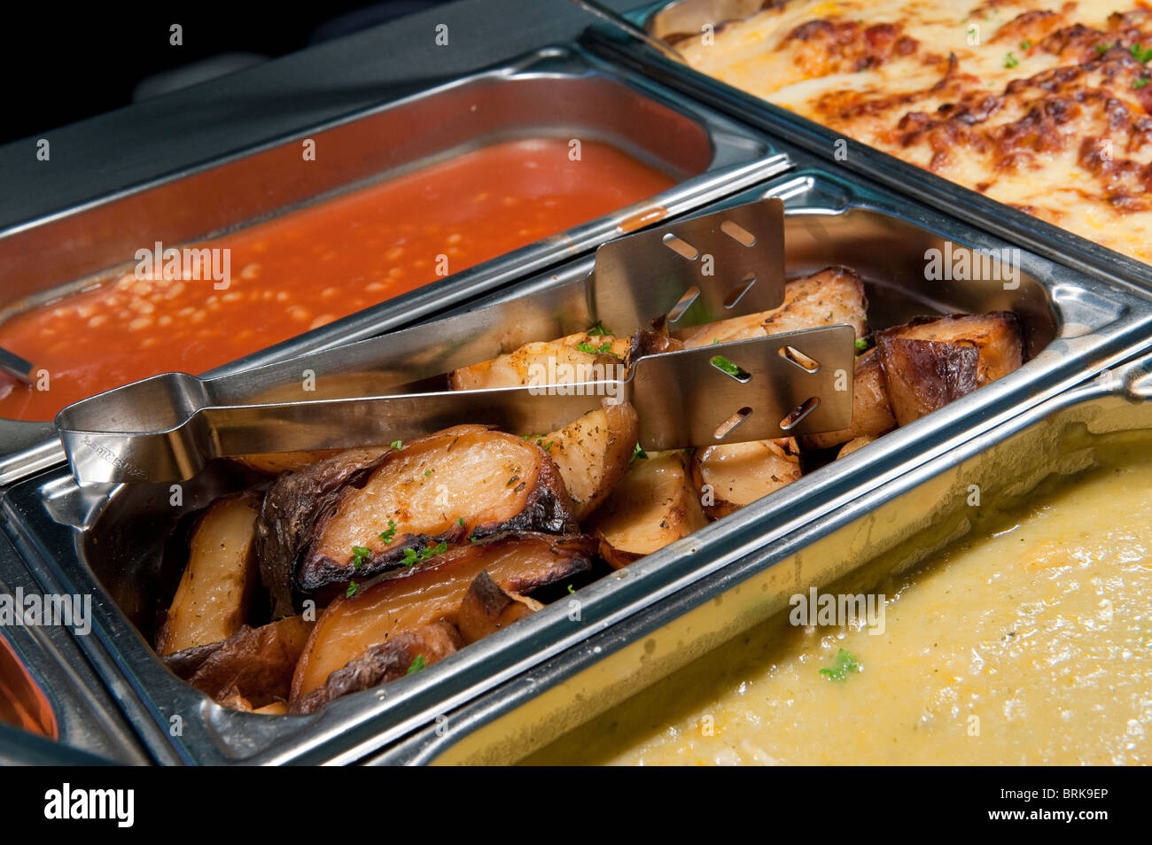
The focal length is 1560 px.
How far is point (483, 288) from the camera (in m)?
0.526
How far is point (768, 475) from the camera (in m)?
0.450
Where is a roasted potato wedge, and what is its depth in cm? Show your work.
Location: (433, 596)
Edge pixels: (298, 665), (590, 538)
Size in the image = √((590 - 298)² + (665 - 538)²) = 318 px
Actual size ≈ 8.3 cm
Distance = focal length · actual size / size in the image = 1560 · 8.3 / 318 = 40.7 cm
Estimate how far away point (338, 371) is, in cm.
47.7
